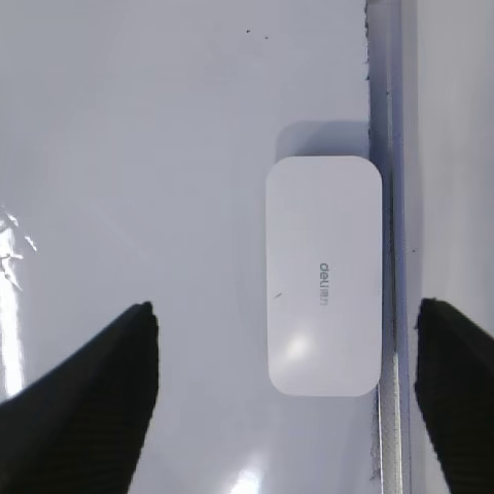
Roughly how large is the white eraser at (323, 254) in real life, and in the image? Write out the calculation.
Real size: about 13.6 cm
Edges: (323, 156), (323, 395)
Size in the image = 395 - 156 = 239 px
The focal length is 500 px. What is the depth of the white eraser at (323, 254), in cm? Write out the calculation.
Depth = focal length * real size / size in the image = 500 * 13.6 / 239 = 28.5 cm
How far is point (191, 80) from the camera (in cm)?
29.4
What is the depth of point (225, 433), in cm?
31.6
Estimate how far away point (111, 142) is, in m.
0.300
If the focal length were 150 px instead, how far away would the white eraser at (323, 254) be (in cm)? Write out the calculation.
Depth = focal length * real size / size in the image = 150 * 13.6 / 239 = 8.5 cm
